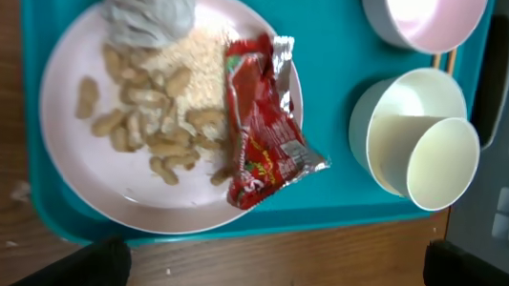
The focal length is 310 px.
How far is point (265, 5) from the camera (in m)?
0.256
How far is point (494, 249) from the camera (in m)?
0.353
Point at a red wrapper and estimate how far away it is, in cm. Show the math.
Position in the image: (263, 122)
Edge pixels: (237, 41), (279, 189)
Span in pixels = √((279 − 237)² + (189 − 41)²) = 154 px
True span ≈ 11.5 cm
Distance from the camera = focal length × true span ÷ span in pixels = 310 × 11.5 ÷ 154 = 23.1 cm
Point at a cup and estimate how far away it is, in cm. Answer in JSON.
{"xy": [444, 163], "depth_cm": 26.4}
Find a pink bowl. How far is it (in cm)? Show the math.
Position in the image: (425, 2)
Edge pixels: (364, 11), (483, 11)
Span in pixels = 483 − 364 = 119 px
True span ≈ 11.0 cm
Distance from the camera = focal length × true span ÷ span in pixels = 310 × 11.0 ÷ 119 = 28.7 cm
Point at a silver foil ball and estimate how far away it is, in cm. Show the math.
Position in the image: (144, 11)
Edge pixels: (105, 8), (194, 8)
Span in pixels = 194 − 105 = 89 px
True span ≈ 5.3 cm
Distance from the camera = focal length × true span ÷ span in pixels = 310 × 5.3 ÷ 89 = 18.5 cm
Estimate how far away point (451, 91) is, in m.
0.290
